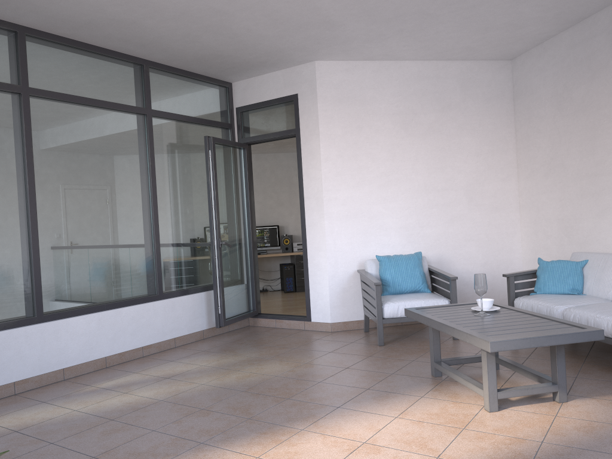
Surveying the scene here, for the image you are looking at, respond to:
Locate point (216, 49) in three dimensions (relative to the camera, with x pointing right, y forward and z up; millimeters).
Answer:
(-862, 5115, 1733)

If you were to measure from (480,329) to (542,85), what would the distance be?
344cm

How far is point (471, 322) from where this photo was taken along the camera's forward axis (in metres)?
3.45

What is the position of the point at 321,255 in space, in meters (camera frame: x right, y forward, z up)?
(0.16, 5.70, -0.28)

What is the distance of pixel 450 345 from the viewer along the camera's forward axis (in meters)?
4.77

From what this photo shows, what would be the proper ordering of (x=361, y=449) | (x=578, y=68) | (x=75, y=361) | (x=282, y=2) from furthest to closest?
(x=578, y=68), (x=75, y=361), (x=282, y=2), (x=361, y=449)

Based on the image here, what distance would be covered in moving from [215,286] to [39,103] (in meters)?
2.38

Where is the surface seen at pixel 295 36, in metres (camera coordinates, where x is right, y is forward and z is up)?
(-0.10, 4.88, 1.78)

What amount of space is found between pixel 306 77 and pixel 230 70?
85 cm

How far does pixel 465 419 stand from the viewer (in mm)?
3029

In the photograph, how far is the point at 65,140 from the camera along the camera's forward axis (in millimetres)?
4550

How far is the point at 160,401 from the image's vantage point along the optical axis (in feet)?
12.1

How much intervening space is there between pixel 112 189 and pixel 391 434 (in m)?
3.38

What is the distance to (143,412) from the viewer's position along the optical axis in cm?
349

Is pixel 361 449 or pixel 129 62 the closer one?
pixel 361 449

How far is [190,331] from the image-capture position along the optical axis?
18.2 feet

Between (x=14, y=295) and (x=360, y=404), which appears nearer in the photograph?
(x=360, y=404)

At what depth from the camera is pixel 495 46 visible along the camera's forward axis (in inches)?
217

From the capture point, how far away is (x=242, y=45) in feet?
16.5

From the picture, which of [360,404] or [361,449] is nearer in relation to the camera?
[361,449]

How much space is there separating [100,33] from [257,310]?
334 centimetres

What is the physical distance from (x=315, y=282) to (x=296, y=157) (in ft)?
17.0

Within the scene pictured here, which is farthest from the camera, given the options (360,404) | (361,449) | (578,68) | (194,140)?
(194,140)
